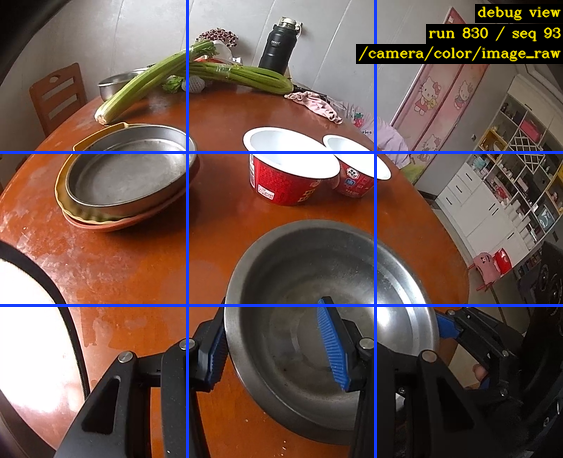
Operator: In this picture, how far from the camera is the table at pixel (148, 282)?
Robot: 14.2 cm
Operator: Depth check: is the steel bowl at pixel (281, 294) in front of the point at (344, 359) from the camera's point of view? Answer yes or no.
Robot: no
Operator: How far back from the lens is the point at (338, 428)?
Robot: 7.2 cm
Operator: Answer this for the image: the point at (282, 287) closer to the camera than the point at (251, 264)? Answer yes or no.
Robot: no
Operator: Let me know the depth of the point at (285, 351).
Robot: 13.0 cm
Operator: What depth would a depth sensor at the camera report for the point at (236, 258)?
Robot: 17.9 cm
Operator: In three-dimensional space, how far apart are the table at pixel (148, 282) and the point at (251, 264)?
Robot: 9.0 cm
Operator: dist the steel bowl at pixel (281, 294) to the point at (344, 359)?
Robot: 7.8 cm
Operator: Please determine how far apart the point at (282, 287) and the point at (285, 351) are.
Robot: 4.4 cm
